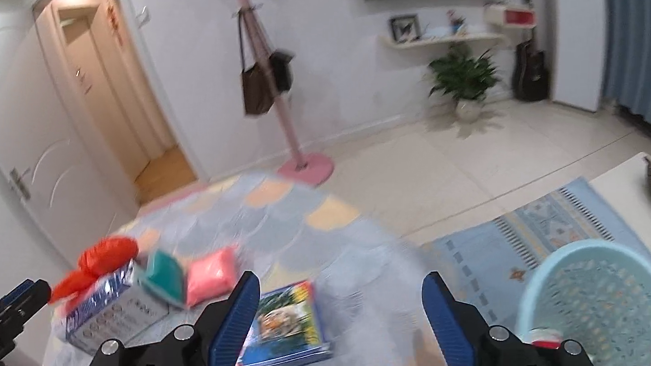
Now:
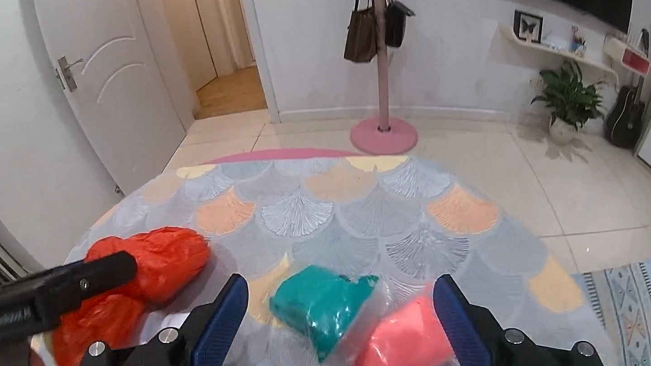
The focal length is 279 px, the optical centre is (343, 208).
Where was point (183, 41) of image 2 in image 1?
[111, 134]
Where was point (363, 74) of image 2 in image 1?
[269, 123]
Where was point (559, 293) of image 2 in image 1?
[334, 217]
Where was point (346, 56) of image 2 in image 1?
[248, 112]
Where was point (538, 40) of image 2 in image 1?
[418, 37]
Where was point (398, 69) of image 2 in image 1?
[300, 108]
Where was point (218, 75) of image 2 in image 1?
[151, 159]
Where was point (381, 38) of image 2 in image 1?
[272, 87]
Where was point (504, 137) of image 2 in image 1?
[414, 135]
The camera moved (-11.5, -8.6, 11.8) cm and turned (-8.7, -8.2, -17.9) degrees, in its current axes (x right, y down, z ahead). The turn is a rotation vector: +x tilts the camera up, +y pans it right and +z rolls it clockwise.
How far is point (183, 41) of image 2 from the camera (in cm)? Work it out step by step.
In image 1: (111, 134)
Lens distortion: too large to triangulate
Depth by eye ~ 201.3 cm
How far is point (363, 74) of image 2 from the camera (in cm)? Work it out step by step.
In image 1: (269, 123)
Lens distortion: too large to triangulate
Depth by eye ~ 142.2 cm
